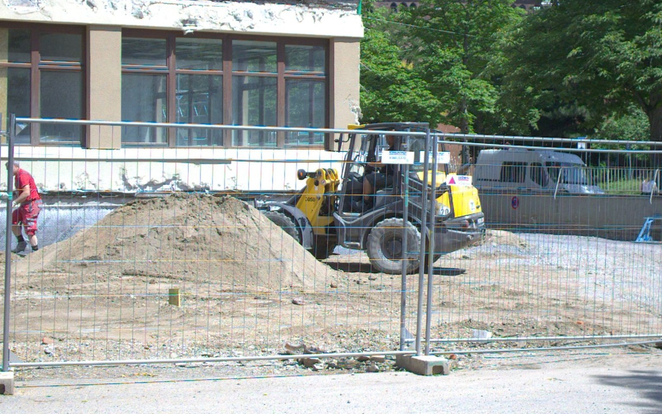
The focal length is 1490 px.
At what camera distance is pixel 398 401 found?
11.0 metres

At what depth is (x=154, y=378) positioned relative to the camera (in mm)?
11897

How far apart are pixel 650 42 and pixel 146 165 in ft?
65.6

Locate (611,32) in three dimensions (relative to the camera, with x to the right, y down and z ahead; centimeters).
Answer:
(797, -491, 4220)

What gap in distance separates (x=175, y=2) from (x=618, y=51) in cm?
1480

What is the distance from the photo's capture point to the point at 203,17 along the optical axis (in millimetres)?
32231

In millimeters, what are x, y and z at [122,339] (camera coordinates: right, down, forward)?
(-2052, 1298, 14673)

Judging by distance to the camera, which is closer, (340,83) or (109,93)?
(109,93)

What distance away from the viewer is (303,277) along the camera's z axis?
21.7 meters

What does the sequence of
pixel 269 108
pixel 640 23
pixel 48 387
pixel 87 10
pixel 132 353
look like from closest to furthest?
pixel 48 387, pixel 132 353, pixel 87 10, pixel 269 108, pixel 640 23

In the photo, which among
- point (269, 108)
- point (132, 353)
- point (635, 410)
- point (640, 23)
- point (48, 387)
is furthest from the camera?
point (640, 23)

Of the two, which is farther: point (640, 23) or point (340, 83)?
point (640, 23)

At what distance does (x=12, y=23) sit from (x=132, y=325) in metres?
16.0

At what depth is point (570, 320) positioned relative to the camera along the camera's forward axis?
17.7 metres

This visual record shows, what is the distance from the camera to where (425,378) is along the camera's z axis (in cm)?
1213

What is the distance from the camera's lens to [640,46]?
41209mm

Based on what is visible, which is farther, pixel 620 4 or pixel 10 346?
pixel 620 4

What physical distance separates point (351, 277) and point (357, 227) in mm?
1948

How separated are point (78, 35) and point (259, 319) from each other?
636 inches

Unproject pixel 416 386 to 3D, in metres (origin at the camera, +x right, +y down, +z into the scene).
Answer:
(0.68, 1.41, 11.77)

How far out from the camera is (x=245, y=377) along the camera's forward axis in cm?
1209

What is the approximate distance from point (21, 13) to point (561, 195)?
1813cm

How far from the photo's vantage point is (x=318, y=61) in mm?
33922
